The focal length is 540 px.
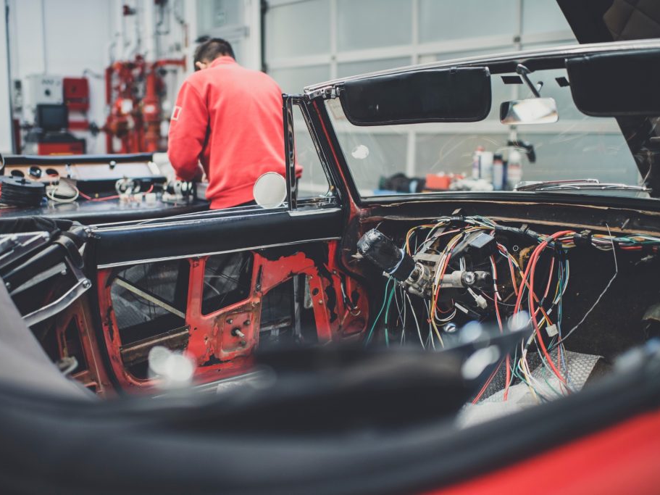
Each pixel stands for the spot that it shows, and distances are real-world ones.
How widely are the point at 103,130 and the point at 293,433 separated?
10.5 m

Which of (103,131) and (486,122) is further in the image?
(103,131)

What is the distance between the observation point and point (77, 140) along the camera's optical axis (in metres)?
9.20

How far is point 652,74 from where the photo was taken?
149cm

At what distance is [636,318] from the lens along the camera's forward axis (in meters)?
2.14

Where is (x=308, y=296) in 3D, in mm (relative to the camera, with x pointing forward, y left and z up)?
(2403, 94, -215)

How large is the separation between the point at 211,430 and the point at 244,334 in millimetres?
1541

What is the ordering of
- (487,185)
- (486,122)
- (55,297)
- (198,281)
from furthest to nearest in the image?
(486,122) → (487,185) → (198,281) → (55,297)

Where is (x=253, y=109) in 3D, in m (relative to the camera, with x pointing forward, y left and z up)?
(3.10, 0.44, 0.79)

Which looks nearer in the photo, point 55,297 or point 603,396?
point 603,396

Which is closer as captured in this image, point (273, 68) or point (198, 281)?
point (198, 281)

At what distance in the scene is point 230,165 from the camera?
122 inches

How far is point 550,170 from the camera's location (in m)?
5.60

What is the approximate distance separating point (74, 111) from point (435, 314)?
33.3 ft

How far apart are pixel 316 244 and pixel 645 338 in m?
1.34

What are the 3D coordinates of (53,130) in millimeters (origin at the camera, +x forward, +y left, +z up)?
(9469, 4876, 2073)

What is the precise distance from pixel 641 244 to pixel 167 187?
10.1 ft

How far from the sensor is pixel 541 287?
229cm

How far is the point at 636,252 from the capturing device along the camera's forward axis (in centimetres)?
204

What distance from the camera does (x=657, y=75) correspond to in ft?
4.86

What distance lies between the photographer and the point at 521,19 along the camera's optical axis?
5.73 meters

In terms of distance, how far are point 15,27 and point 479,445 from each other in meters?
11.4

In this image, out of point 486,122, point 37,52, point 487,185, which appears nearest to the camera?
point 487,185
